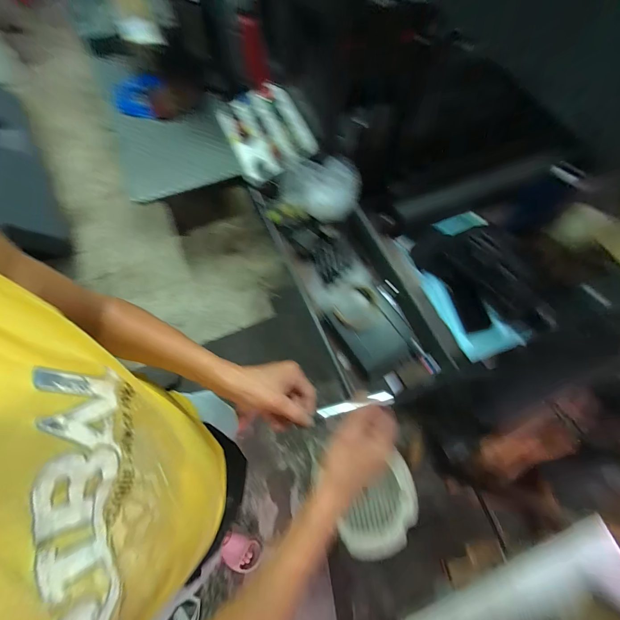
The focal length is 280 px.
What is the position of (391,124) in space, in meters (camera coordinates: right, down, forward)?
(0.246, -0.558, 0.850)

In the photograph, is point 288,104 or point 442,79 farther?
point 288,104

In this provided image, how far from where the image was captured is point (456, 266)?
2.131 ft

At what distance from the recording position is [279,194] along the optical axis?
0.613 m

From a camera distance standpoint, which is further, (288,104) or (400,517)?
(400,517)

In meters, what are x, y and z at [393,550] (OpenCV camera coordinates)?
(0.249, 0.715, 0.843)

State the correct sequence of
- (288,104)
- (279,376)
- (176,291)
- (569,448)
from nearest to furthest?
1. (279,376)
2. (288,104)
3. (569,448)
4. (176,291)

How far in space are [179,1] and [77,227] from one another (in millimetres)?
1312

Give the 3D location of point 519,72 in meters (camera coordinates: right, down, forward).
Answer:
(0.386, -0.439, 0.522)

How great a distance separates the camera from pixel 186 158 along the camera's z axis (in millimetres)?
1366

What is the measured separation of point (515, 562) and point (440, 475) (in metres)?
0.727

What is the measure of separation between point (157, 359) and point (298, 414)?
210 millimetres

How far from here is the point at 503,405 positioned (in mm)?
1148

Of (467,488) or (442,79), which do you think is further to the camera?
(467,488)

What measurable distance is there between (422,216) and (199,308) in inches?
47.73

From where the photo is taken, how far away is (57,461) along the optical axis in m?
0.190

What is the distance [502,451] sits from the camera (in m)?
1.141

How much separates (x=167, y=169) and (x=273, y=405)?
5.034 feet

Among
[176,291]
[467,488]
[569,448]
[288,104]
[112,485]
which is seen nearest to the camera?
[112,485]

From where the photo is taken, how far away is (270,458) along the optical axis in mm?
1273

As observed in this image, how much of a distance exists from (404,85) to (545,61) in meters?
0.270

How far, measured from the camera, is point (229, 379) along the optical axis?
371 mm

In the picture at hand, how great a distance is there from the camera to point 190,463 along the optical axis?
0.361 m
